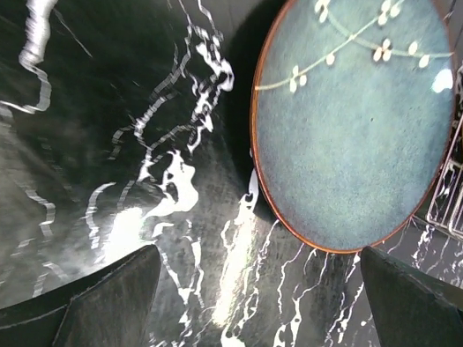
Input: The teal plate @ [352, 99] is the target. Does the rack @ [458, 210] need to go farther from the camera or closer to it to reach it? Answer with one word.
Output: closer
Input: Considering only the image's vertical axis, to reach the rack @ [458, 210], which way does the teal plate @ [352, 99] need to move?
Output: down
Input: Which way — right or left — should the gripper move to back off from the teal plate @ [352, 99]?
Output: left
Input: The rack @ [458, 210] doesn't move. Which way, right or left, does the teal plate @ [352, 99] need to travel in the image to reach it?
Output: right
